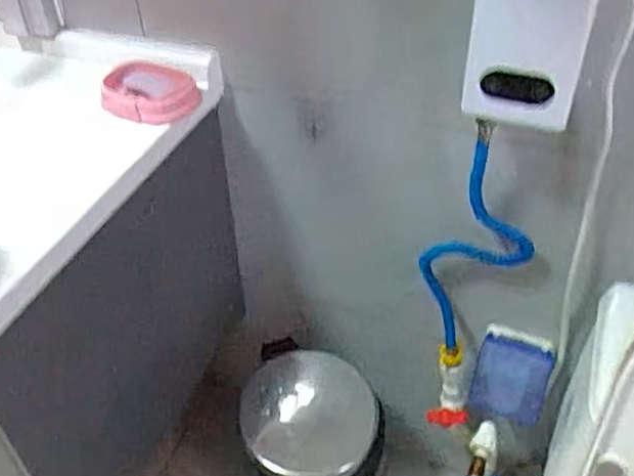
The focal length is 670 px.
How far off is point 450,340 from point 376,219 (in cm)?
21.6

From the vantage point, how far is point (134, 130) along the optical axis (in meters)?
1.03

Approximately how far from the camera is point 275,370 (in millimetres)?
1143

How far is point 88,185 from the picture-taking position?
3.741ft

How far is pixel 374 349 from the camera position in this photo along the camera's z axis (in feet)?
3.72

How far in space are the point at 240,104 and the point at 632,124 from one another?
1.596 feet

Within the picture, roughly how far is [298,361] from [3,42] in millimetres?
692

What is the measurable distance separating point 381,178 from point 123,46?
407 millimetres

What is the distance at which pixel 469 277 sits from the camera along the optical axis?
0.96 m

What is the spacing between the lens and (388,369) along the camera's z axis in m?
1.14

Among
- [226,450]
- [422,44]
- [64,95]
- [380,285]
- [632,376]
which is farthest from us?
[226,450]

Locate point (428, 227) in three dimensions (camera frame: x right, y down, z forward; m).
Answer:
(0.155, -0.015, 0.954)

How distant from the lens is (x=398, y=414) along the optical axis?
3.827 ft

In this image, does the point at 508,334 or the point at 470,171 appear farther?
the point at 508,334

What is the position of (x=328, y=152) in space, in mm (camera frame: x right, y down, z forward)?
(16, -125, 965)

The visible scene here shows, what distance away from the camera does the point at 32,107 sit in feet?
3.18

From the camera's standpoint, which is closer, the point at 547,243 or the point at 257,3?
the point at 547,243

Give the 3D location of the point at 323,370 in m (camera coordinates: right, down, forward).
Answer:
(0.009, 0.218, 1.128)

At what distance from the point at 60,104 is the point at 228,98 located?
281 mm

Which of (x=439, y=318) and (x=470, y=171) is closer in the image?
(x=470, y=171)

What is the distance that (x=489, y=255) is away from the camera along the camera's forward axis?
2.922 ft

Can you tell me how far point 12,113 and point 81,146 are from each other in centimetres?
12.3

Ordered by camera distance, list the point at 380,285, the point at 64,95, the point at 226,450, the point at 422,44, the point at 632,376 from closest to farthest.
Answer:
the point at 632,376, the point at 422,44, the point at 64,95, the point at 380,285, the point at 226,450
